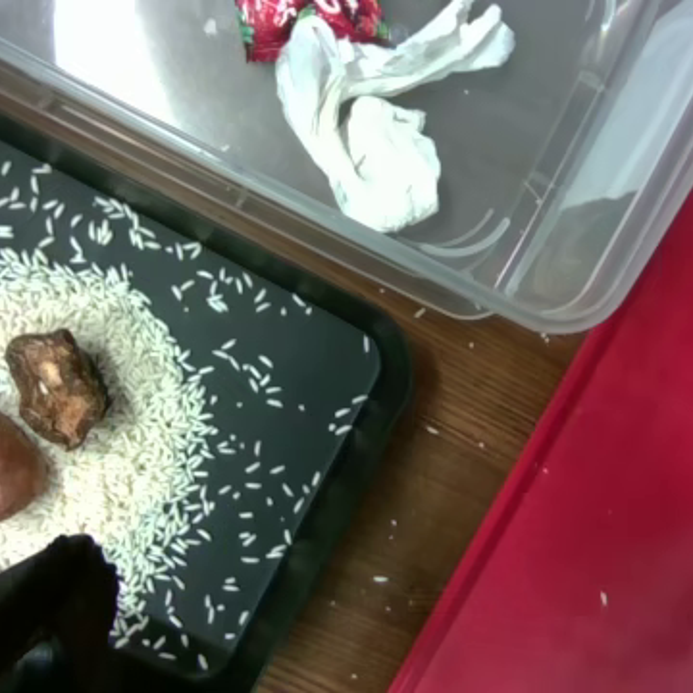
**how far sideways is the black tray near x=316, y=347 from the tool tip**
3.9 cm to the left

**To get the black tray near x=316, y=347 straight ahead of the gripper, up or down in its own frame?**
down

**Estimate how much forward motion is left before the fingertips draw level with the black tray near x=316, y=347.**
approx. 16.1 cm

